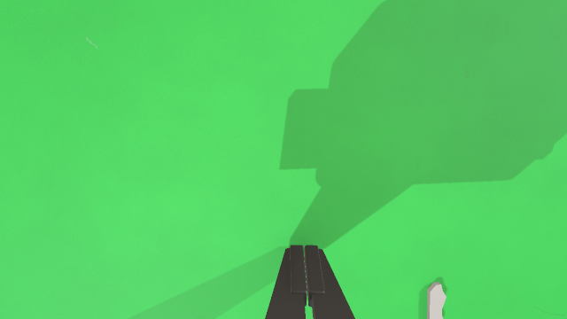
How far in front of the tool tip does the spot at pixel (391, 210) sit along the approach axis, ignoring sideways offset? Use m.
0.009 meters
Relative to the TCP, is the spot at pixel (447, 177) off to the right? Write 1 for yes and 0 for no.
1
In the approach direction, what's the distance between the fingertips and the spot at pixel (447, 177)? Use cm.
1.4 centimeters
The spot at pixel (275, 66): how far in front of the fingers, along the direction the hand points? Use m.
0.020 meters
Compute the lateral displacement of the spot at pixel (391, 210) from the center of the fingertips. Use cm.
3.8 centimeters to the right
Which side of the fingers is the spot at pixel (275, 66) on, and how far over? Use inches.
0.5 inches to the left
